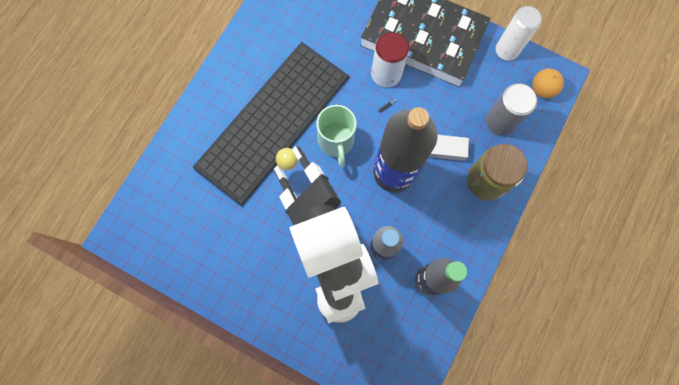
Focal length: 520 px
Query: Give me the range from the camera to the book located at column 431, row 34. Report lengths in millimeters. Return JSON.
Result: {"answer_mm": 1118}
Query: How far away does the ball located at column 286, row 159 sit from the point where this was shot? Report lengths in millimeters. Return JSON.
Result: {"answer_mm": 978}
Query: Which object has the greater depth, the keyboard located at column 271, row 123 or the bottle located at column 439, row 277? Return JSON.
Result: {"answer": "keyboard"}
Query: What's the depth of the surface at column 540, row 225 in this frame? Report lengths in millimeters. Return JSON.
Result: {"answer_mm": 1938}
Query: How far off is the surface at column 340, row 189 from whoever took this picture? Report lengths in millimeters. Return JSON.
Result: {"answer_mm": 1074}
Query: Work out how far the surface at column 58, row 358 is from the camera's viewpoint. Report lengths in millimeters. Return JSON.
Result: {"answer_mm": 1805}
